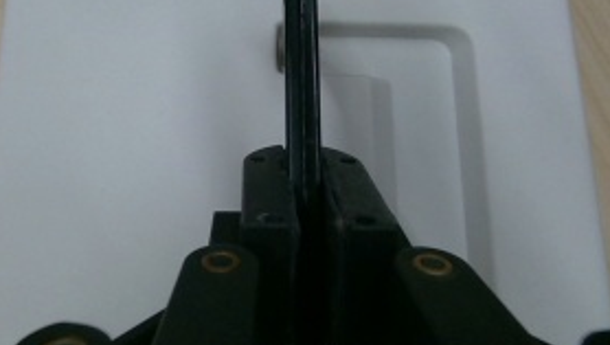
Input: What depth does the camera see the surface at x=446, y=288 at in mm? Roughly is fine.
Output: The distance from the camera to the surface at x=446, y=288 is 69 millimetres.
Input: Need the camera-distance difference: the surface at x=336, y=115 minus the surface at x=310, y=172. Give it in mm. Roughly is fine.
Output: The surface at x=336, y=115 is farther from the camera than the surface at x=310, y=172 by 60 millimetres.
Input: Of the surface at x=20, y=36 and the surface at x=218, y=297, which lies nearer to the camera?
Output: Comparing the surface at x=20, y=36 and the surface at x=218, y=297, the smaller distance from the camera belongs to the surface at x=218, y=297.
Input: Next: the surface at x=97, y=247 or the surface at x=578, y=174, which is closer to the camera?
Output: Between the surface at x=97, y=247 and the surface at x=578, y=174, the lens is nearest to the surface at x=97, y=247.
